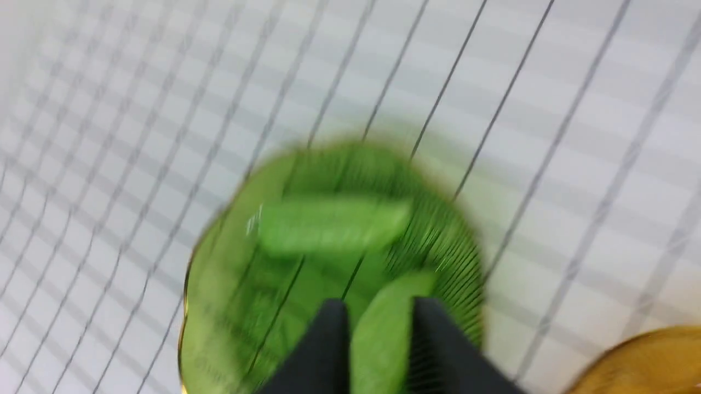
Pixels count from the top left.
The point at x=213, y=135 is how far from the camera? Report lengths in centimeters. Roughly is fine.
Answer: Roughly 52 centimeters.
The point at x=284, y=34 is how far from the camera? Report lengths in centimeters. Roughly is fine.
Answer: The depth is 51 centimeters.
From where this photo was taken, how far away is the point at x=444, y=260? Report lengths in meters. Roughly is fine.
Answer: Around 0.36 meters.
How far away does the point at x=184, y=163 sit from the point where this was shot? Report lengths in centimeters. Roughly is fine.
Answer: Its depth is about 53 centimeters.
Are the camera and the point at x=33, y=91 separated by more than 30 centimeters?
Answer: yes
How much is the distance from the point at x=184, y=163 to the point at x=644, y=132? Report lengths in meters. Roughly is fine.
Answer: It's about 0.43 meters.
